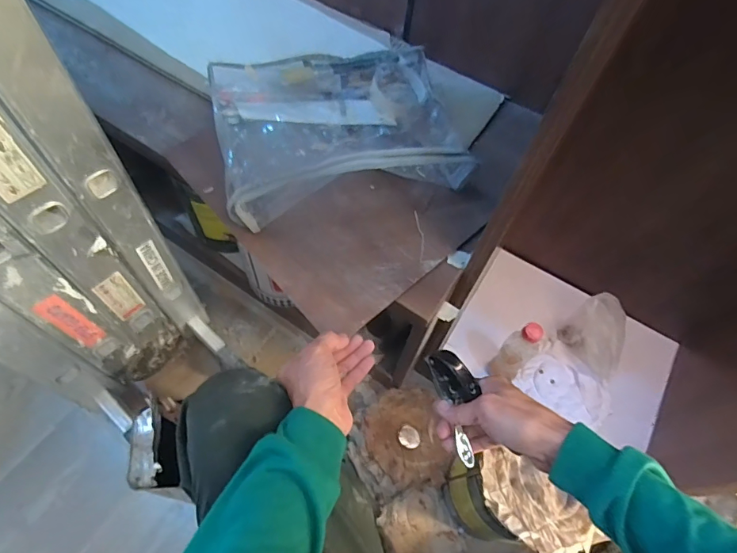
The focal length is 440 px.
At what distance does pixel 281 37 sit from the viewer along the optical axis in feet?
2.439

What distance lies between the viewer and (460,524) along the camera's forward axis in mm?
755

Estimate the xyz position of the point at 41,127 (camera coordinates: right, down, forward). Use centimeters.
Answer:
(-31.6, -14.4, 42.6)

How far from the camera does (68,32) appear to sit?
28.41 inches

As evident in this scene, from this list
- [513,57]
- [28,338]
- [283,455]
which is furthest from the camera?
[513,57]

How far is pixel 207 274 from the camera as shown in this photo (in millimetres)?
978

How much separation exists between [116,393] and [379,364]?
47.9cm

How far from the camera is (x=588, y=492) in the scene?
13.89 inches

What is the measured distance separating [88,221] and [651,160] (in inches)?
31.51

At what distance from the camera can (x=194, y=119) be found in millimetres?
657

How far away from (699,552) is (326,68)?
66.0cm

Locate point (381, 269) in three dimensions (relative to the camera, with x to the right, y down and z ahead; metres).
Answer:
(0.016, -0.008, 0.546)

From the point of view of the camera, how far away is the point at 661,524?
12.46 inches

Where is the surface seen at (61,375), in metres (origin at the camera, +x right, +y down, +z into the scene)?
(-0.455, 0.146, 0.653)

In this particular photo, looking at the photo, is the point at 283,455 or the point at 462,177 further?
the point at 462,177

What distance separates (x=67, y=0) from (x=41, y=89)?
49.5cm

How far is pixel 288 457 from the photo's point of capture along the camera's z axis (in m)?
0.364

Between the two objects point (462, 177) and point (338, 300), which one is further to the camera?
point (462, 177)

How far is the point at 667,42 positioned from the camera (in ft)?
1.913

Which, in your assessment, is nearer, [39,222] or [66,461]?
[39,222]

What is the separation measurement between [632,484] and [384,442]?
481 mm

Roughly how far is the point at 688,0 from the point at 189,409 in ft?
2.417

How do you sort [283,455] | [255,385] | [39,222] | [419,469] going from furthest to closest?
[419,469]
[39,222]
[255,385]
[283,455]
